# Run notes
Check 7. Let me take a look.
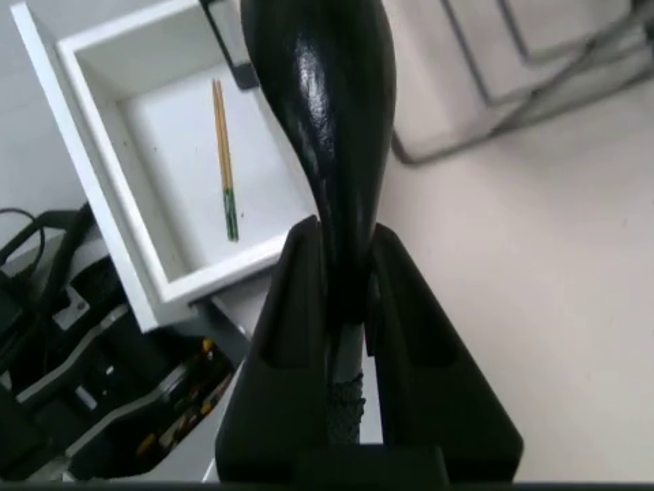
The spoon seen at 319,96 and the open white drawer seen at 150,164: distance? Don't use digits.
Five hundred eighty-six millimetres

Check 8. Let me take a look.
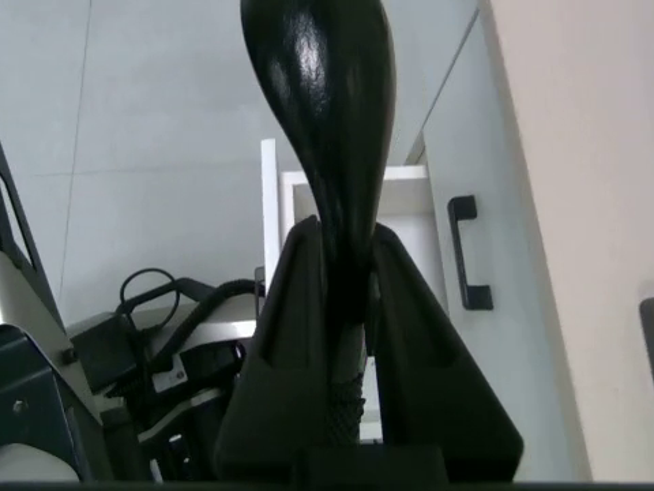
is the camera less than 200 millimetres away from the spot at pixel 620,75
No

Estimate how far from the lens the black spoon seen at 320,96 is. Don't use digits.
Ninety-one millimetres

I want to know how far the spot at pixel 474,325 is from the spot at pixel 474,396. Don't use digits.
Three hundred forty-three millimetres

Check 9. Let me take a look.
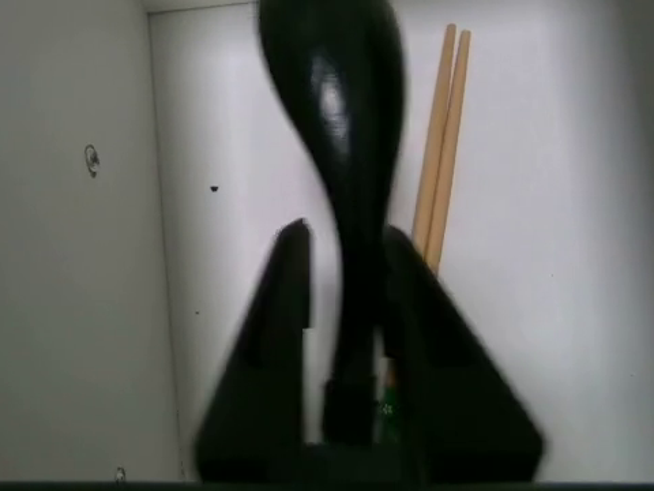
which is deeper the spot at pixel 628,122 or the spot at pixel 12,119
The spot at pixel 628,122

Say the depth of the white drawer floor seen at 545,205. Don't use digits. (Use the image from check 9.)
One hundred eighty-six millimetres

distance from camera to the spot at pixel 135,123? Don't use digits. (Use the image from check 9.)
One hundred seventy millimetres

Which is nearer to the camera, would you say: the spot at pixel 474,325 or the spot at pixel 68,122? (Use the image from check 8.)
The spot at pixel 474,325

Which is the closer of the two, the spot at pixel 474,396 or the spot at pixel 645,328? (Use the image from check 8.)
The spot at pixel 474,396

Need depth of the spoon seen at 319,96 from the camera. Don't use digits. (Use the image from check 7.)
Ninety-four millimetres

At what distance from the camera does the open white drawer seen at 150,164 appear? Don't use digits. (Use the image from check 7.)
Six hundred seventeen millimetres

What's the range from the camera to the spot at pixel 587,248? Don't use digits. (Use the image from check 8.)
Two hundred forty-five millimetres

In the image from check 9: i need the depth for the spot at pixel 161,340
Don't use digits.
One hundred seventy-five millimetres

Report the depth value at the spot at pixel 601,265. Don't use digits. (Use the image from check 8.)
Two hundred forty-four millimetres

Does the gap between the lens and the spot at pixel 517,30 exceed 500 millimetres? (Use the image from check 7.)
No

